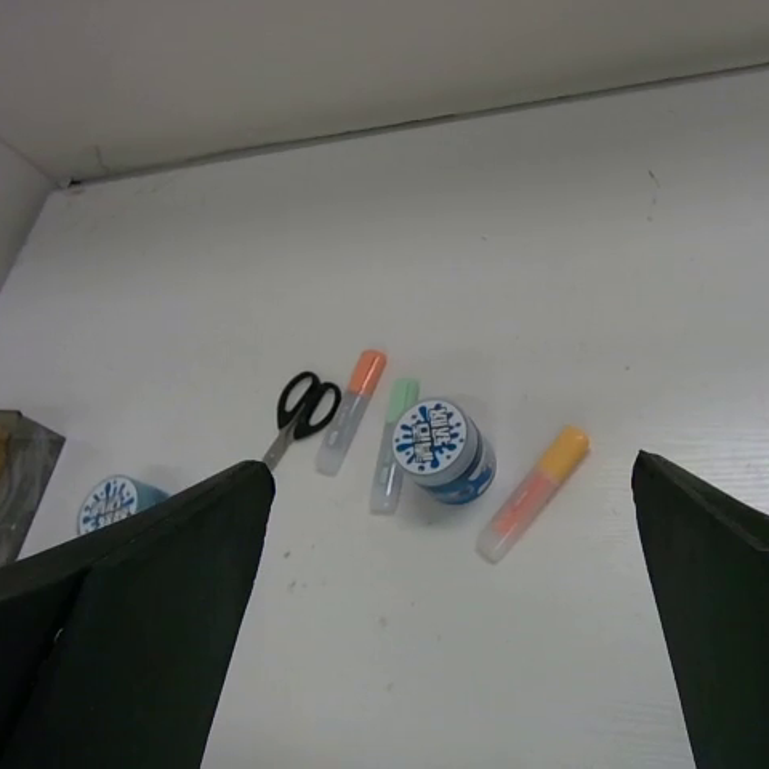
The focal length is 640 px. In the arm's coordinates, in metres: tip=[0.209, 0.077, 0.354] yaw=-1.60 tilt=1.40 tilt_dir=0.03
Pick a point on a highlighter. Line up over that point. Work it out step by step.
Highlighter: pixel (567, 452)
Spot straight below the gripper: (612, 650)
Gap right in the image ~ -0.016 m
Gap up in the image ~ 0.141 m
Image right, in the arm's axes = (cos(yaw), sin(yaw)) = (cos(-1.60), sin(-1.60)) = (-0.029, -1.000)
Image up, in the arm's axes = (-sin(yaw), cos(yaw)) = (1.000, -0.029)
Move = gap right * image right + gap up * image up = -0.016 * (-0.029, -1.000) + 0.141 * (1.000, -0.029) = (0.141, 0.012) m
Target = tip + move = (0.209, 0.077) + (0.141, 0.012) = (0.350, 0.089) m
Length of the move = sqrt(0.141**2 + 0.012**2) = 0.142 m
Already lined up (within 0.02 m)? 0.142 >= 0.02, so no
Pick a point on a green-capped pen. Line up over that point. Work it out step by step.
Green-capped pen: pixel (385, 489)
Spot straight below the gripper: (612, 650)
Gap right in the image ~ -0.170 m
Gap up in the image ~ 0.131 m
Image right, in the arm's axes = (cos(yaw), sin(yaw)) = (cos(-1.60), sin(-1.60)) = (-0.029, -1.000)
Image up, in the arm's axes = (-sin(yaw), cos(yaw)) = (1.000, -0.029)
Move = gap right * image right + gap up * image up = -0.170 * (-0.029, -1.000) + 0.131 * (1.000, -0.029) = (0.136, 0.166) m
Target = tip + move = (0.209, 0.077) + (0.136, 0.166) = (0.345, 0.243) m
Length of the move = sqrt(0.136**2 + 0.166**2) = 0.215 m
Already lined up (within 0.02 m)? 0.215 >= 0.02, so no
